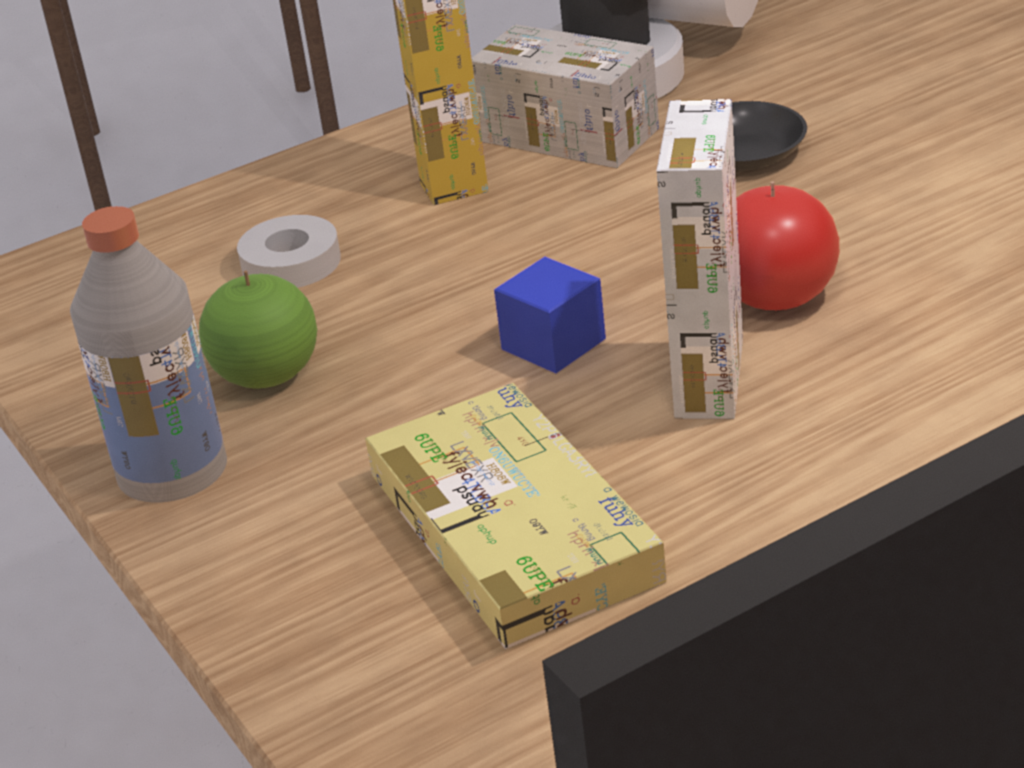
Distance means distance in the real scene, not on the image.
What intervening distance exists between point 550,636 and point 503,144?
22.35 inches

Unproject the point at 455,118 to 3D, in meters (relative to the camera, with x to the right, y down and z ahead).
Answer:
(-0.041, -0.193, 1.427)

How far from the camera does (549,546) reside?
1.073m

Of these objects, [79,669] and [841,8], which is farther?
[79,669]

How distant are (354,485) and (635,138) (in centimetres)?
43.6

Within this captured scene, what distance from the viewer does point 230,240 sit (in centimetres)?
145.0

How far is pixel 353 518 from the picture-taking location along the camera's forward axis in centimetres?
116.1

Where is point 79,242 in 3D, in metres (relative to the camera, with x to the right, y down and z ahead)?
(-0.325, -0.106, 1.471)

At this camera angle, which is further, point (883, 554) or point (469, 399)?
point (469, 399)

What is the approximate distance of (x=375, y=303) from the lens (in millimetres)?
1356

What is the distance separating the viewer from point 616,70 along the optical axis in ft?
4.771

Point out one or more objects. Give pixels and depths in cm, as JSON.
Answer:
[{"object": "box", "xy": [515, 514], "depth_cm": 110.0}]

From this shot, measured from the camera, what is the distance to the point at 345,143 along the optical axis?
61.35 inches

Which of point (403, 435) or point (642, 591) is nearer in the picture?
point (642, 591)

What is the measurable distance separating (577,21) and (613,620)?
0.633 metres

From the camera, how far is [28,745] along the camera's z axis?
2.199 m

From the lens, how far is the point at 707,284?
3.766 feet

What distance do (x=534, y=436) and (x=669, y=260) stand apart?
0.131m
